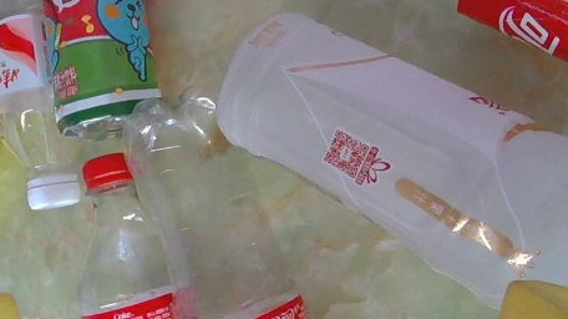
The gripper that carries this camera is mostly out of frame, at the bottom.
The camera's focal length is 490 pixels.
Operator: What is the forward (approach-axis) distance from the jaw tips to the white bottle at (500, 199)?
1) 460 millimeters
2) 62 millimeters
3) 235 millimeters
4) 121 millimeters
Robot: 2
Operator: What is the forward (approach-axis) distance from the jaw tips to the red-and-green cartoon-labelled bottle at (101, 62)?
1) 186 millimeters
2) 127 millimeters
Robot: 1
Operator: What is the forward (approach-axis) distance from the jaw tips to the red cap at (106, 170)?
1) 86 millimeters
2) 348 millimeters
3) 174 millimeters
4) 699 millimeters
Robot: 3
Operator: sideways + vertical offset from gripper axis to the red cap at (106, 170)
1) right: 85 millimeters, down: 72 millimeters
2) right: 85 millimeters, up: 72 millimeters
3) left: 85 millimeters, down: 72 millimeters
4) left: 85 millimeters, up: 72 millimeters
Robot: 3
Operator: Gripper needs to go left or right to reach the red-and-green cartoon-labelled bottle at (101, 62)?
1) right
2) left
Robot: 2
